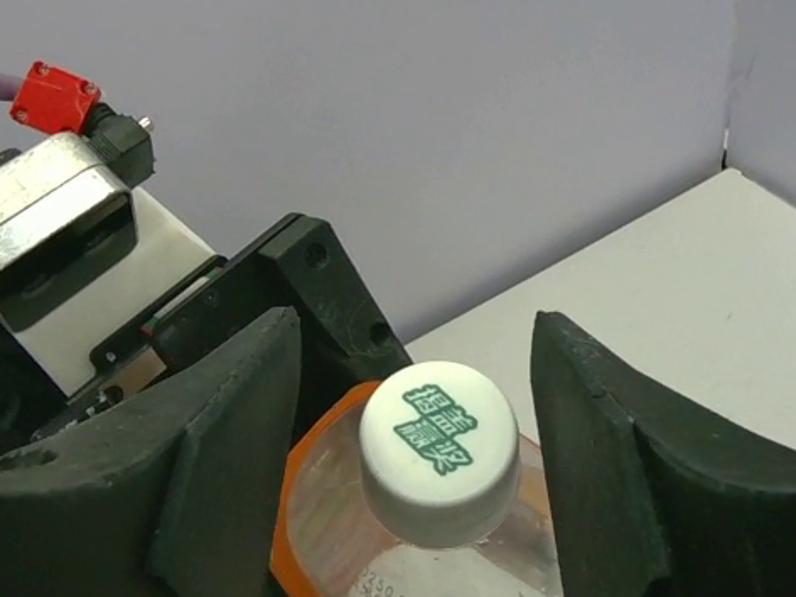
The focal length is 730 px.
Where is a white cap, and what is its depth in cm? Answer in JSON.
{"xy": [441, 424], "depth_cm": 13.3}
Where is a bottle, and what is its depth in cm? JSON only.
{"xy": [415, 538], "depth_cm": 13.0}
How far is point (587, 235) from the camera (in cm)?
95.1
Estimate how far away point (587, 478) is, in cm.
9.4
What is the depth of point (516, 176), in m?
0.835
